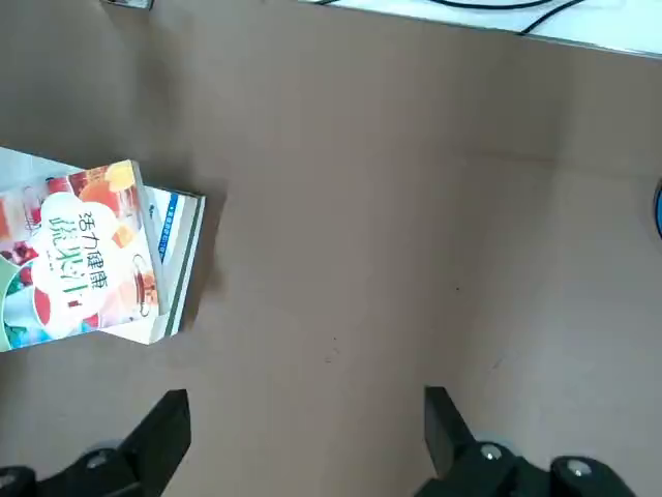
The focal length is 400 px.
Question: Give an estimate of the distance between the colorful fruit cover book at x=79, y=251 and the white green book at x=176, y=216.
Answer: 0.111 meters

